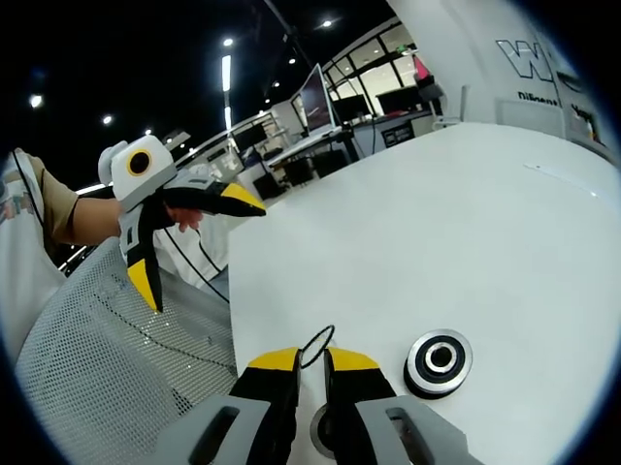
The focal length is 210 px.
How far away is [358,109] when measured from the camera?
1855 mm

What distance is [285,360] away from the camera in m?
0.09

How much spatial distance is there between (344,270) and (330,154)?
1.88 m

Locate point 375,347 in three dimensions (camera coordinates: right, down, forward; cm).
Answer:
(4.5, 7.4, 13.3)

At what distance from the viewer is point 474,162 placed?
295mm

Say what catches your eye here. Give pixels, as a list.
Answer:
- ring [315,345]

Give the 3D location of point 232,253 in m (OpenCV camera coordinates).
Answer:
(-0.155, 0.014, 0.375)

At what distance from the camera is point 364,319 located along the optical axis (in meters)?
0.16

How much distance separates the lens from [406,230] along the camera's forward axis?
0.739ft

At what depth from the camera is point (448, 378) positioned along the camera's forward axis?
0.253 feet

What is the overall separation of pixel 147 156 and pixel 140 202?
0.05 metres

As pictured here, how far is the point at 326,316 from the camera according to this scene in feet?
0.57

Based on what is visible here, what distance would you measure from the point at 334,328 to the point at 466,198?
245 mm

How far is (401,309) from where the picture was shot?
0.15 metres

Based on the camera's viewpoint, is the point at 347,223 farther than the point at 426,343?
Yes

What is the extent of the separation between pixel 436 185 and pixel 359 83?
3.65 m

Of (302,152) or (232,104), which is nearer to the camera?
(302,152)

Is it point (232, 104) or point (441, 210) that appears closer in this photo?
point (441, 210)
